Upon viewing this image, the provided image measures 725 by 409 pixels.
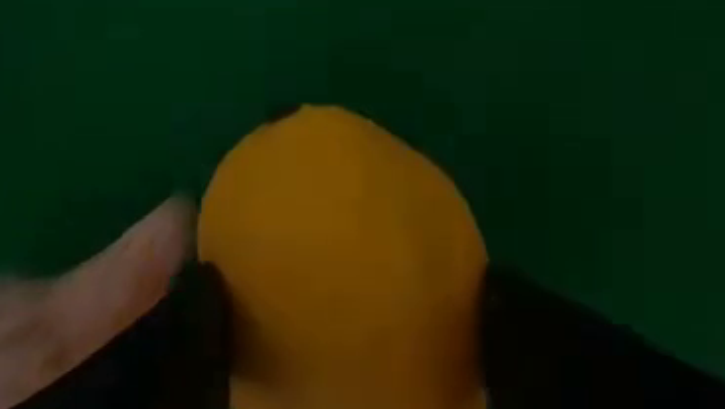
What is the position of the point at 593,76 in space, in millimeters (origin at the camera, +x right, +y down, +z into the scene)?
(52, -30, 151)

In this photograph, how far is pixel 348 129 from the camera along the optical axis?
106 millimetres

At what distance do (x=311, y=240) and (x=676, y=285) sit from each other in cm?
10.7

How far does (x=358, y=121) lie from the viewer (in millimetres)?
109

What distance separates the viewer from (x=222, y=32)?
0.14 meters

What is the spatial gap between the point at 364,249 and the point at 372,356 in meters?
0.02

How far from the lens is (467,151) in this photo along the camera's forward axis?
0.500 feet

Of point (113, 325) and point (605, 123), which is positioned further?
point (605, 123)

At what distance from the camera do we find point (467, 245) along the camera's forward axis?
107 millimetres

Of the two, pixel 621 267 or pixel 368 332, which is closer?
pixel 368 332

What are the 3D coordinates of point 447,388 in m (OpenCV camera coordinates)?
(0.013, 0.029, 0.105)

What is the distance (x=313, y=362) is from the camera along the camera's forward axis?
0.10 m

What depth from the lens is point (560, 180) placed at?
15.6cm

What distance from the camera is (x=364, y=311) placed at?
0.10m

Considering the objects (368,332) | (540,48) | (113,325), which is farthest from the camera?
(540,48)

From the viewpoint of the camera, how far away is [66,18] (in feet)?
0.45

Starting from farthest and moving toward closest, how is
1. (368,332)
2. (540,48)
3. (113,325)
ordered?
(540,48), (113,325), (368,332)

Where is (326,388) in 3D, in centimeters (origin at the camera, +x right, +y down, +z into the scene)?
(-0.6, 2.9, 10.2)

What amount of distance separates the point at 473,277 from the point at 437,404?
21 mm

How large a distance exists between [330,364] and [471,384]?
24 mm

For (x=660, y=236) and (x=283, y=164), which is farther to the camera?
(x=660, y=236)

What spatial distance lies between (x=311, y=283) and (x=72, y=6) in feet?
0.29

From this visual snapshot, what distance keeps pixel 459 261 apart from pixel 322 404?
0.03 meters
